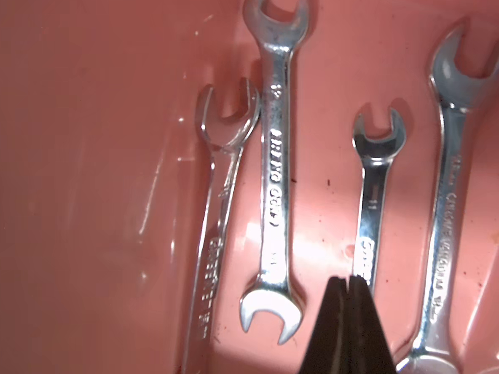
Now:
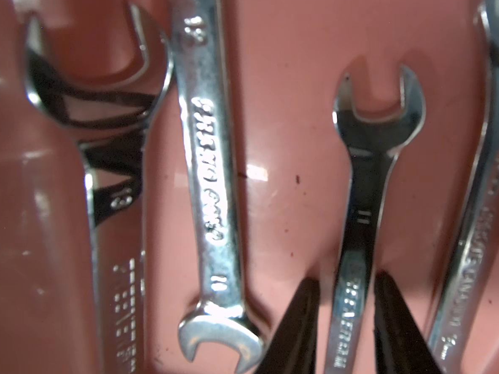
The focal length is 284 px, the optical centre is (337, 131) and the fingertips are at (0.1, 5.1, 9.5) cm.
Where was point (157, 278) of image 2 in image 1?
[227, 264]
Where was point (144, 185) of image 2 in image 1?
[233, 186]
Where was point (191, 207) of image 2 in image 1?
[260, 202]
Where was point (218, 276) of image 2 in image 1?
[273, 255]
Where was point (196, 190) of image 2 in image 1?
[265, 189]
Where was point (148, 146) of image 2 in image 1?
[240, 160]
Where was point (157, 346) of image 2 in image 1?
[218, 325]
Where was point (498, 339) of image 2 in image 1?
[475, 306]
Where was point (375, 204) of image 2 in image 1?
[379, 195]
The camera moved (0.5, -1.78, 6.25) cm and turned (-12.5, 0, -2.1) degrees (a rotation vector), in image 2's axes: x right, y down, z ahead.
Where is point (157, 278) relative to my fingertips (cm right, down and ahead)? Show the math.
Match in image 1: (227, 264)
Lens distortion: small
Without the rotation = (227, 264) rotated by (12.5, 0, 2.1) degrees = (231, 191)
Shift in y = 191 - 278 = -87 px
Pixels from centre = 191 - 131 = 60 px
Depth = (focal length * move down - pixels from centre * move ahead) / shift = (284 * (-1.78) - 60 * 6.25) / (-87) = (-505.52 - 375) / (-87) = -880.52 / (-87) = 10.1 cm
Right of the camera: about -6.4 cm
Down from the camera: about 4.9 cm
Offset = (right, down, depth) - fingertips = (-6.4, 4.9, 10.1) - (0.1, 5.1, 9.5) = (-6.5, -0.2, 0.6) cm
Between the fingers? no
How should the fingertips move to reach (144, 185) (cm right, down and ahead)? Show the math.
Match in image 1: (233, 186)
Lens distortion: small
Without the rotation = (233, 186) rotated by (12.5, 0, 2.1) degrees = (234, 120)
Shift in x = 234 - 144 = 90 px
Pixels from centre = 234 - 337 = -103 px
Depth = (focal length * move right - pixels from centre * move ahead) / shift = (284 * 0.5 - (-103) * 6.25) / 90 = (142 - (-643.75)) / 90 = 785.75 / 90 = 8.7 cm
Right of the camera = (x - centre x) * depth / focal length = (144 - 337) * 8.7 / 284 = -5.9 cm
Down from the camera = (y - centre y) * depth / focal length = (185 - 131) * 8.7 / 284 = 1.7 cm
Offset = (right, down, depth) - fingertips = (-5.9, 1.7, 8.7) - (0.1, 5.1, 9.5) = (-6.0, -3.4, -0.8) cm
Between the fingers? no
